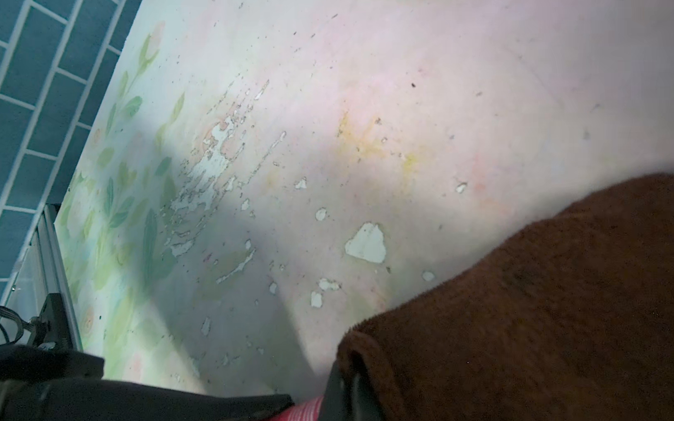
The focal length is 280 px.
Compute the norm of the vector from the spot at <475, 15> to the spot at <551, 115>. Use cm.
5.4
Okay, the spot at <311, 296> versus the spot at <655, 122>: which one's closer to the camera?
spot at <655, 122>
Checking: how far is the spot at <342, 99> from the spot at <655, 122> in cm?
11.9
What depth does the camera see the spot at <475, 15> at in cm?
11.9
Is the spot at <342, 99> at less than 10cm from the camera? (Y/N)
N.
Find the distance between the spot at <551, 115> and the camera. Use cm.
9.7
